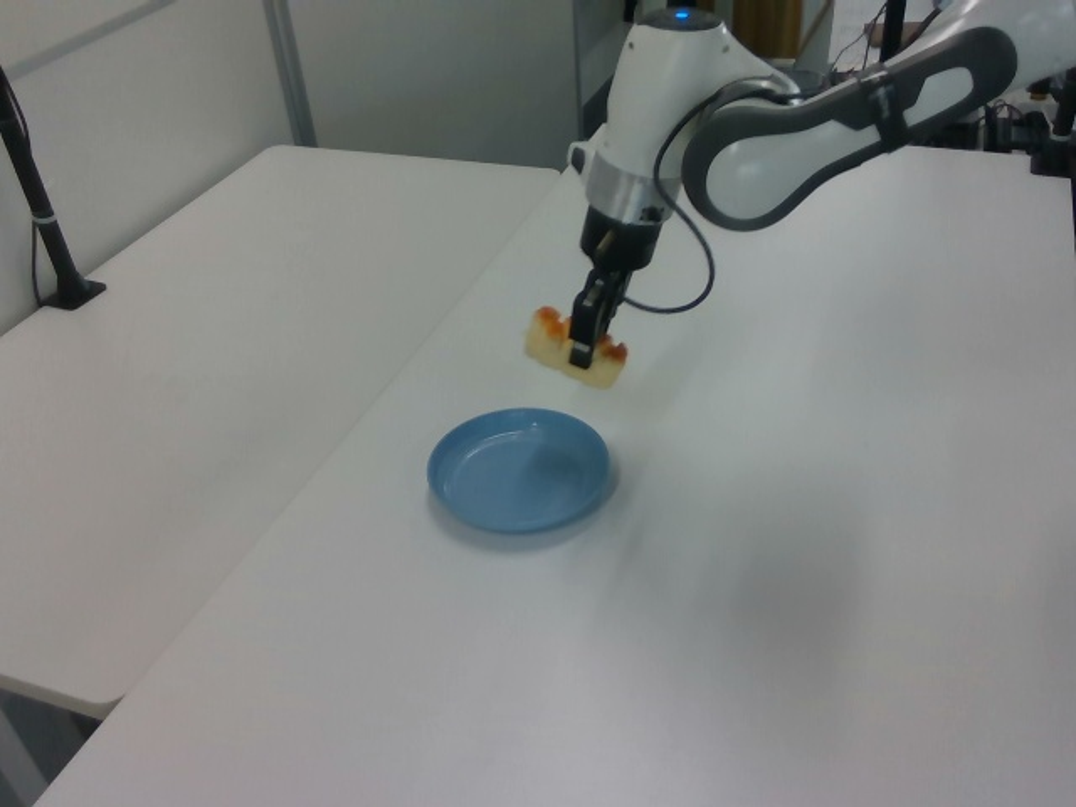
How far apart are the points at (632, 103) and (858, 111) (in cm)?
19.5
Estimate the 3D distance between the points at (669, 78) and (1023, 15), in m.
0.270
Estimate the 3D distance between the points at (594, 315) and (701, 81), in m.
0.236
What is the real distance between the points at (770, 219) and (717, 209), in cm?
4.6
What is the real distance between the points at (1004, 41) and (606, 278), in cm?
39.2
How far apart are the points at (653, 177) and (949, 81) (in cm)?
25.7
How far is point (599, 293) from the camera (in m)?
0.998
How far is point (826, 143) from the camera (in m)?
0.799
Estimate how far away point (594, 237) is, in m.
0.980
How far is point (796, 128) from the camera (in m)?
0.797
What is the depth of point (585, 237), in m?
0.991
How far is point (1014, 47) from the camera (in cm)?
76.9
